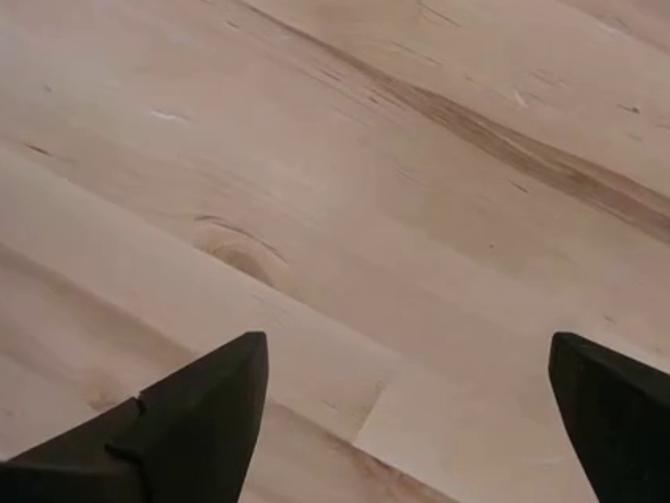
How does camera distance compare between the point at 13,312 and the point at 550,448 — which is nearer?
the point at 550,448

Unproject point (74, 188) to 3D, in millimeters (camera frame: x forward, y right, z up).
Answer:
(218, -107, 26)

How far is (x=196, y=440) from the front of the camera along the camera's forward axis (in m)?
0.072

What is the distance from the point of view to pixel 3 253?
0.756 ft

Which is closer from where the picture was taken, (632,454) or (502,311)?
(632,454)

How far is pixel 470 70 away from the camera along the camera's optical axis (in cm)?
18.0

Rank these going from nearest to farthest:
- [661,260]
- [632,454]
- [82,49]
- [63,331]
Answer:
[632,454]
[661,260]
[82,49]
[63,331]

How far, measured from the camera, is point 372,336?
20.3cm

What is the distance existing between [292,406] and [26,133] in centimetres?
15.7

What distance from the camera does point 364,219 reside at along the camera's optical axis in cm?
19.6

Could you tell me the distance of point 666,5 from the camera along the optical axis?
16.5cm

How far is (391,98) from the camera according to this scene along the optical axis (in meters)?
0.187

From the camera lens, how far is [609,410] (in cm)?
8.2

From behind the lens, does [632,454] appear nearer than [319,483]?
Yes

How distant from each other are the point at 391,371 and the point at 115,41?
167mm

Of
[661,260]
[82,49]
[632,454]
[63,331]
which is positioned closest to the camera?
[632,454]

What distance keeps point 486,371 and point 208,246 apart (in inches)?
4.75

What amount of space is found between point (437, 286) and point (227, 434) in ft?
0.414

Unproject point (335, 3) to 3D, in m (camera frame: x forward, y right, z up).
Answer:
(0.186, 0.000, 0.088)

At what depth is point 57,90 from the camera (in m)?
0.213

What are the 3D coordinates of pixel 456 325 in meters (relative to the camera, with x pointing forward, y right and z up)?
(0.196, 0.047, -0.029)

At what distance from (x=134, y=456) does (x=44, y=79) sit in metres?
0.201

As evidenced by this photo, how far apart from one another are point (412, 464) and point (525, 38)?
16.8 cm
